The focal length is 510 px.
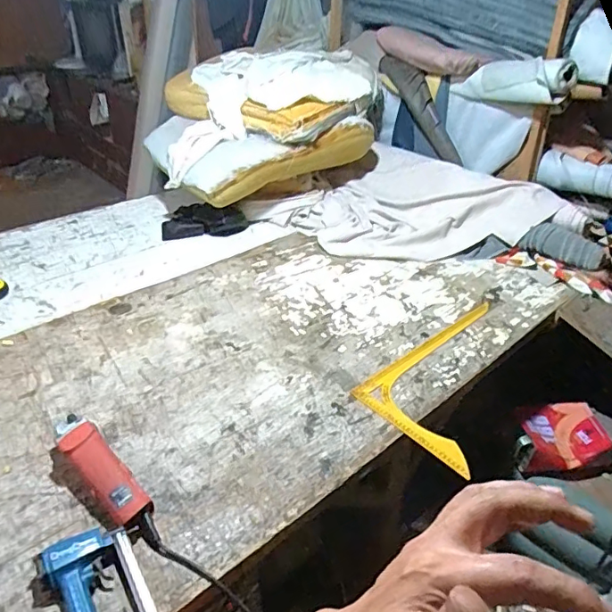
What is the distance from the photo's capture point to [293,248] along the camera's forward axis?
5.347ft

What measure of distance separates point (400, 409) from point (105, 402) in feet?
2.002

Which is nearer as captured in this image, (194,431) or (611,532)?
(194,431)

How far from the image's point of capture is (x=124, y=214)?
68.83 inches

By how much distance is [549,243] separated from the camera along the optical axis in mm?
1509

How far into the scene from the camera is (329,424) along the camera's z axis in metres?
1.018

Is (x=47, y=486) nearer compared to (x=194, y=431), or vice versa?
(x=47, y=486)

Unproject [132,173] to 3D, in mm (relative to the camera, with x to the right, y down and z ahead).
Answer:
(-796, -608, 2338)

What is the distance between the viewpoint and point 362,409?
1.049 m

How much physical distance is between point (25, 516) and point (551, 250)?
1.451 meters

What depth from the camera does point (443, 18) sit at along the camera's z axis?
1.682 meters

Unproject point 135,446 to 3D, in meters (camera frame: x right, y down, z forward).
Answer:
(-0.321, 0.264, 0.959)

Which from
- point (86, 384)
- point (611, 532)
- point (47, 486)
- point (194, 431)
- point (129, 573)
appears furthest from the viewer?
point (611, 532)

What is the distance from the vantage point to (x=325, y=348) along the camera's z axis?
1.212 metres

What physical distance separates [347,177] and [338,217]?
236mm

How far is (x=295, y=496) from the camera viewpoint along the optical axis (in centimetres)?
87.4

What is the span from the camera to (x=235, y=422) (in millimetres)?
1019

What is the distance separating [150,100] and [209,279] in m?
1.387

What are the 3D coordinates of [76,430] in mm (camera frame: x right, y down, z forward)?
(-399, 216, 884)

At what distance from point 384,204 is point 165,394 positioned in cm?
102.6

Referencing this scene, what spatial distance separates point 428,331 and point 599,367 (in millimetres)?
477

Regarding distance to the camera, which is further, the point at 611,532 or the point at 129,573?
the point at 611,532

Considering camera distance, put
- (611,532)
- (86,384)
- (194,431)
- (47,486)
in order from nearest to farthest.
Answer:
(47,486) → (194,431) → (86,384) → (611,532)
